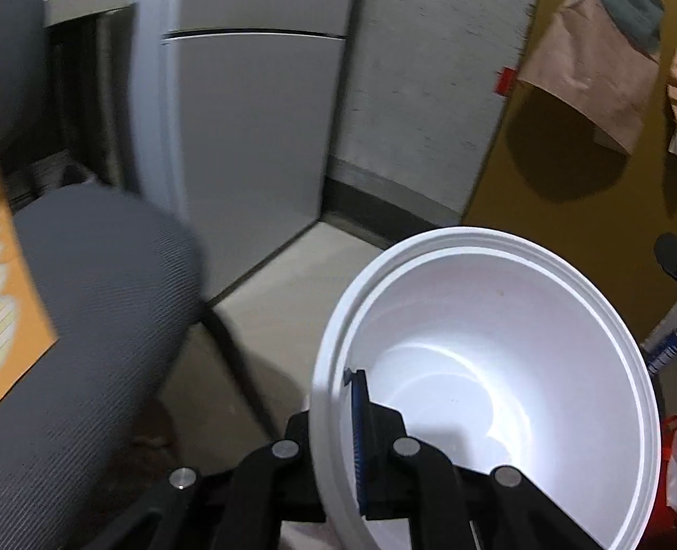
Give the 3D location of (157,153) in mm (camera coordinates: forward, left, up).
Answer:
(511, 334, 234)

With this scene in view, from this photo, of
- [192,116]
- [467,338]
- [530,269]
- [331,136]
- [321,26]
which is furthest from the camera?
[331,136]

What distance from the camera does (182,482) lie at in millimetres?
57

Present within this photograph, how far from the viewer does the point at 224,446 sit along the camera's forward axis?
516 millimetres

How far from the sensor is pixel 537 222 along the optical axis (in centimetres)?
73.1

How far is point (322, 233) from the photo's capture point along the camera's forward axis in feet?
3.44

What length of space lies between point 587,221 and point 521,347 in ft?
2.51

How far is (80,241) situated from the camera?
19.2 centimetres

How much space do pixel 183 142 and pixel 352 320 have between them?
20.20 inches

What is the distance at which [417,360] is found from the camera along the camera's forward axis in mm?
148

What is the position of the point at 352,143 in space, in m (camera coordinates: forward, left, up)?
(0.953, -0.043, 0.410)

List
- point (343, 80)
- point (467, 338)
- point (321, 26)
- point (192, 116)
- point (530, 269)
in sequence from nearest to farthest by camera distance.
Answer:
point (530, 269), point (467, 338), point (192, 116), point (321, 26), point (343, 80)

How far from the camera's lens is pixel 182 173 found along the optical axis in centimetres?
50.6

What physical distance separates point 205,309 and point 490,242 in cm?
17.3

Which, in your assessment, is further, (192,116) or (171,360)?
(192,116)

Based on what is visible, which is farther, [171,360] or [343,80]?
[343,80]

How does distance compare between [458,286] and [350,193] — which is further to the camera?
[350,193]

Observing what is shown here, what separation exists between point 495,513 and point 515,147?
80.7cm

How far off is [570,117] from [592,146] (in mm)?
87

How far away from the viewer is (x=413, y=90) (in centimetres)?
77.2

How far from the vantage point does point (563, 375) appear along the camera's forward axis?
128 mm

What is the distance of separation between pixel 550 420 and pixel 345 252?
2.886 ft

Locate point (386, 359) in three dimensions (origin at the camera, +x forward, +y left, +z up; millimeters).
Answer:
(144, -22, -38)
